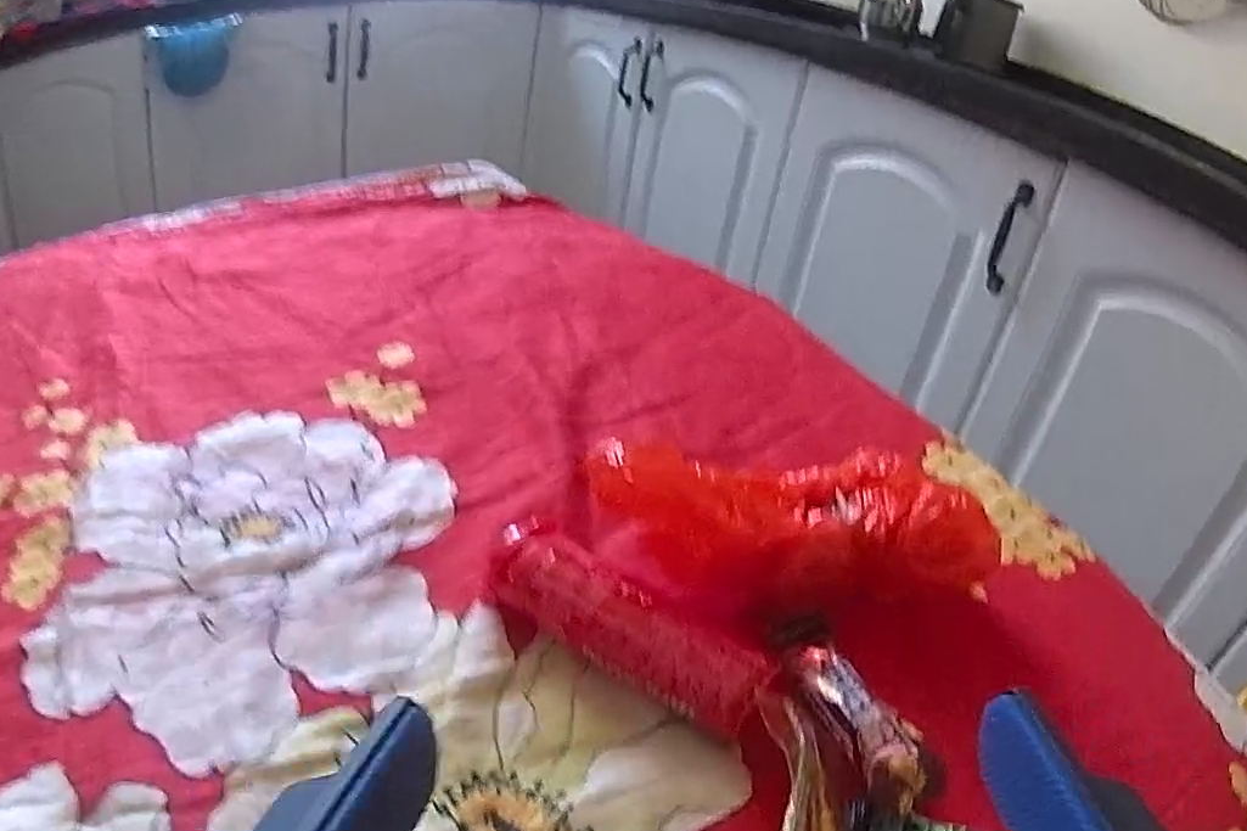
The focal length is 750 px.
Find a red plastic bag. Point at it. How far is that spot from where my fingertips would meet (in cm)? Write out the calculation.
Where the fingertips would meet: pixel (697, 710), depth ≈ 13.1 cm
Red plastic bag: pixel (792, 544), depth ≈ 23.7 cm
Ahead = object depth - fingertip depth = 23.7 - 13.1 = 10.6 cm
Right of the fingertips ≈ 3.0 cm
Down from the fingertips ≈ -2.5 cm
Straight-line distance = sqrt(ahead^2 + right^2 + down^2) = sqrt(10.6^2 + 3.0^2 + (-2.5)^2) = 11.3 cm
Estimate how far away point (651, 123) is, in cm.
115.0
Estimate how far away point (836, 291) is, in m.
0.935
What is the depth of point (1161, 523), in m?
0.645
